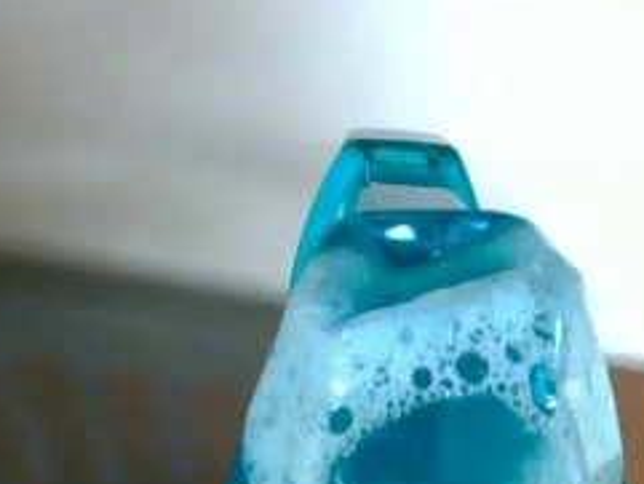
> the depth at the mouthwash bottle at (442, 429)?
Approximately 7.5 cm.
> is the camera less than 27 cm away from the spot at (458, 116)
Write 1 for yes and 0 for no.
0
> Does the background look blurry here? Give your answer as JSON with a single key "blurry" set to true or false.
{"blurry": true}
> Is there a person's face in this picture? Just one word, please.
No
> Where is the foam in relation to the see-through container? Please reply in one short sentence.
The foam is inside the container.
